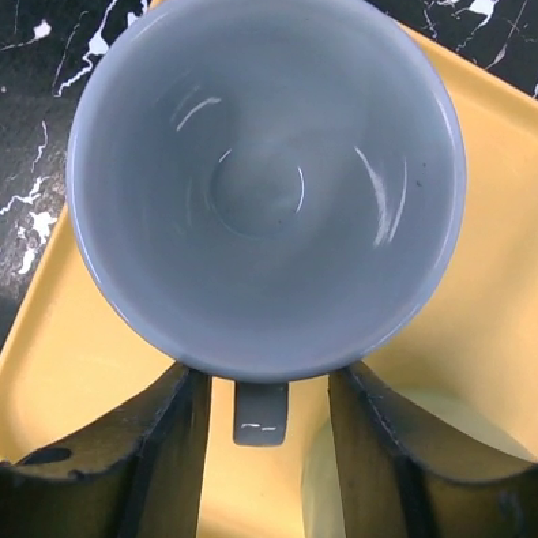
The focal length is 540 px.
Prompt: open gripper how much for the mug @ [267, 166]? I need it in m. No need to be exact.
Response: It measures about 0.09 m.

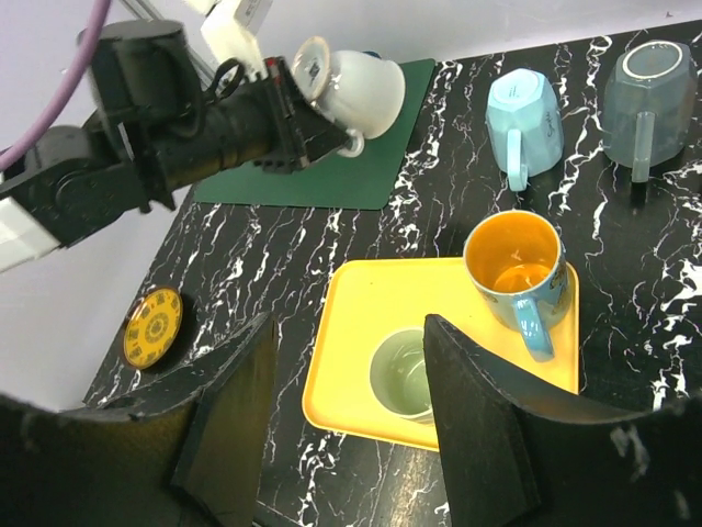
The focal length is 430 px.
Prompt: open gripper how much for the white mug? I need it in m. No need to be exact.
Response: It measures about 0.07 m.

